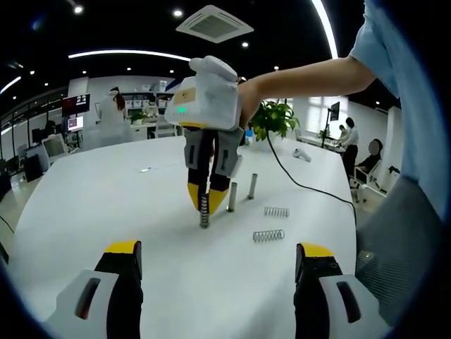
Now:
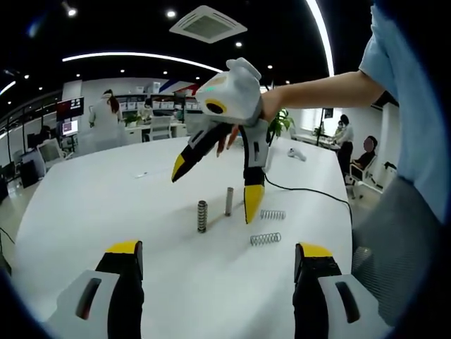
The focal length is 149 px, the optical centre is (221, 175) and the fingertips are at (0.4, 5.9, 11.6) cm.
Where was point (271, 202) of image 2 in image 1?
[275, 199]
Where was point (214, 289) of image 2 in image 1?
[214, 287]
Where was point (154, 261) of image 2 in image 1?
[155, 258]
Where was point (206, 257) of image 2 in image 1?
[207, 253]
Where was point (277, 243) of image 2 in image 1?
[280, 240]
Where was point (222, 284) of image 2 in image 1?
[222, 282]
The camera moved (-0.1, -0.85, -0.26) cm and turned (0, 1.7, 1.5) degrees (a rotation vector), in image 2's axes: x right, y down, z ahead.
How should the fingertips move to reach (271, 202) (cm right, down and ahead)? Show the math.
Same point in image 1: (275, 199)
Lens distortion: small
Corrected for the turn = (275, 199) rotated by (0, -1.7, -1.5) degrees = (271, 197)
Disparity in y = 197 - 202 = -5 px, too small to triangulate
Depth ≈ 34.3 cm
Right of the camera ≈ 12.1 cm
Down from the camera ≈ 6.5 cm
Offset = (right, down, depth) - fingertips = (12.1, 6.5, 34.3) - (0.4, 5.9, 11.6) = (11.7, 0.6, 22.7) cm
Would the fingertips close on that exact spot? no
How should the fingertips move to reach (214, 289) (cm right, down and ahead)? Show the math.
Same point in image 1: (214, 287)
Lens distortion: too large to triangulate
Depth ≈ 14.2 cm
Right of the camera ≈ -0.9 cm
Down from the camera ≈ 13.8 cm
Offset = (right, down, depth) - fingertips = (-0.9, 13.8, 14.2) - (0.4, 5.9, 11.6) = (-1.3, 7.9, 2.6) cm
Would the fingertips close on that exact spot? no
